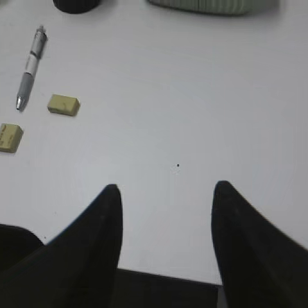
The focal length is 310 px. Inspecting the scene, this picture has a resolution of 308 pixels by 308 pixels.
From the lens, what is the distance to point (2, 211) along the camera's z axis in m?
0.34

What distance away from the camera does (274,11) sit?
1.527ft

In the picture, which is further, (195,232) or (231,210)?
(195,232)

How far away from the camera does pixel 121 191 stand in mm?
345

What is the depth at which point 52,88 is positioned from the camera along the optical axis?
41.6cm

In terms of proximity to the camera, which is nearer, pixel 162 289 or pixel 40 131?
pixel 162 289

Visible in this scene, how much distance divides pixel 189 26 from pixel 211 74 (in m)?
0.10

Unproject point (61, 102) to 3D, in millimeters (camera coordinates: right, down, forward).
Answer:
(-113, -62, 391)

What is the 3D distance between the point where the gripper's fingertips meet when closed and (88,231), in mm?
43

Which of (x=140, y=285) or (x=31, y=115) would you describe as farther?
(x=31, y=115)

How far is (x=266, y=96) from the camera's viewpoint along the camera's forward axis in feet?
1.29

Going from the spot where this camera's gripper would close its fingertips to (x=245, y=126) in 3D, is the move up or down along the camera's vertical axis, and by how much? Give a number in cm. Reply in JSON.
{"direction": "up", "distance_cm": 5.4}

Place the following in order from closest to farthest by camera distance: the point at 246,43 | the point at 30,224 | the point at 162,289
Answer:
the point at 162,289 < the point at 30,224 < the point at 246,43

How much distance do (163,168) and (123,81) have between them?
0.14 metres

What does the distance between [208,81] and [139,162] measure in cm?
14.6

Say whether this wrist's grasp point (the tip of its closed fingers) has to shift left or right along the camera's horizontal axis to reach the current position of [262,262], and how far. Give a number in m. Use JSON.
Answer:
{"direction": "right", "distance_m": 0.019}

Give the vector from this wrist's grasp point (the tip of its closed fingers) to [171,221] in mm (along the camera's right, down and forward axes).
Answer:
(13, 49, 205)

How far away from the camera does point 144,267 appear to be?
1.013 feet

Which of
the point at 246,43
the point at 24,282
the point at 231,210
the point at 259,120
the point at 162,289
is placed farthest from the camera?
the point at 246,43

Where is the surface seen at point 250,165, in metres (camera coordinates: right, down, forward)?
(0.109, 0.013, 0.351)

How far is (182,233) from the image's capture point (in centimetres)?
32.1

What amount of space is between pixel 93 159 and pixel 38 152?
65mm

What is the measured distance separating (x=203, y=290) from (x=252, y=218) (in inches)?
9.23

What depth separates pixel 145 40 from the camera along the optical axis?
449mm

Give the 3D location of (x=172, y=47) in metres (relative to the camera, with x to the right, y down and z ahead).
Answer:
(0.027, -0.150, 0.440)

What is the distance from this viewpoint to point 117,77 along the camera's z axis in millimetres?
419

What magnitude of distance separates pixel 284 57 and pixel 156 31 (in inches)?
7.27
